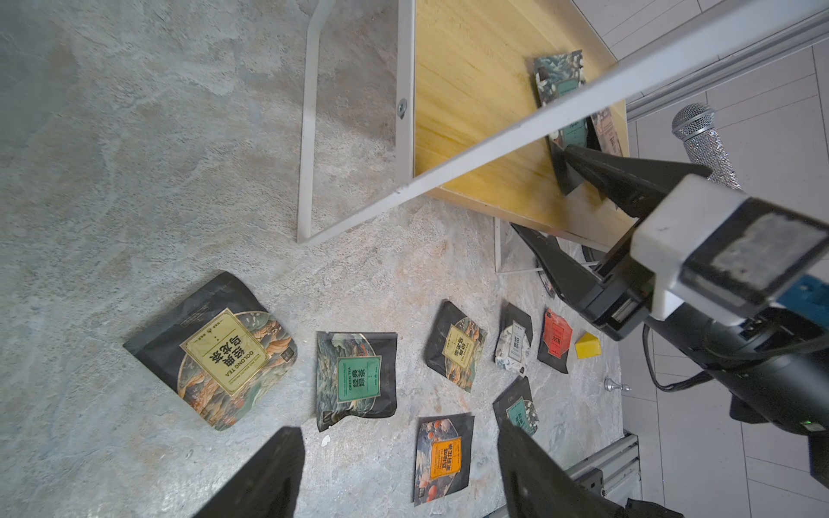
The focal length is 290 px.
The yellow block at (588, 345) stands 2 centimeters high.
